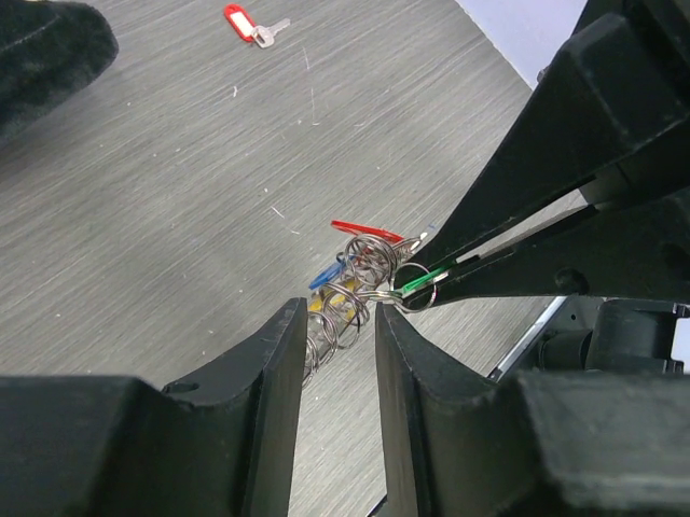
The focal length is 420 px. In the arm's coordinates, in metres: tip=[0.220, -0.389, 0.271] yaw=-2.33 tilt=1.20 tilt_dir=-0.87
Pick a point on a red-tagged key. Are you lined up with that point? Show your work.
Red-tagged key: at (245, 32)
Where the gripper would land, going straight down: (264, 359)
Gap right in the picture ≈ -0.045 m
Gap up in the picture ≈ 0.342 m
Picture right, in the arm's axes = (cos(yaw), sin(yaw)) = (cos(-2.33), sin(-2.33)) = (-0.688, -0.725)
Picture up, in the arm's axes = (-sin(yaw), cos(yaw)) = (0.725, -0.688)
Move = gap right × picture right + gap up × picture up = -0.045 × (-0.688, -0.725) + 0.342 × (0.725, -0.688) = (0.279, -0.203) m
New position = tip + move = (0.220, -0.389) + (0.279, -0.203) = (0.499, -0.592) m
Length of the move = √(0.279² + (-0.203)²) = 0.345 m
Lined up (within 0.02 m)? 0.345 ≥ 0.02, so no
